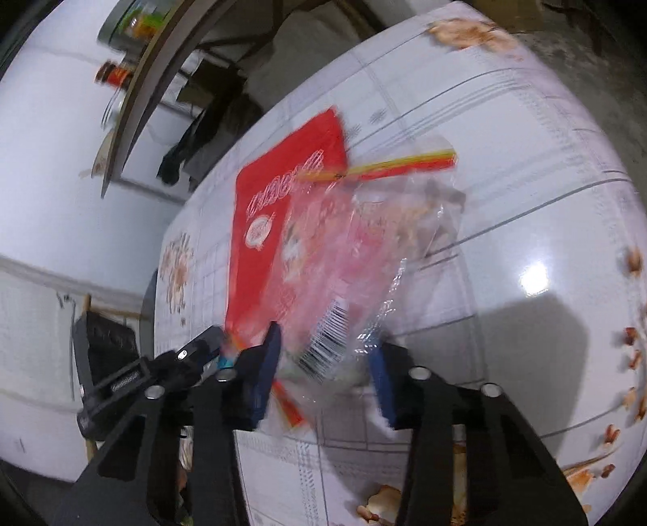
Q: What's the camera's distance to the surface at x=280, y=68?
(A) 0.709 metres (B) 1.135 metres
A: A
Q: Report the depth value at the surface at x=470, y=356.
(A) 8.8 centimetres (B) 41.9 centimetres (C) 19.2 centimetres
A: A
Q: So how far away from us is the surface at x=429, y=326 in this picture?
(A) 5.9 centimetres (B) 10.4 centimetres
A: B
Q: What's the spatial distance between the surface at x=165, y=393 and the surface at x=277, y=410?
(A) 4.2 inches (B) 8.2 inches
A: A
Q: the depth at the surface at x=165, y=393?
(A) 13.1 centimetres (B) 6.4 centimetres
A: B
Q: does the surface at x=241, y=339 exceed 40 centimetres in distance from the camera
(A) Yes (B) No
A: B
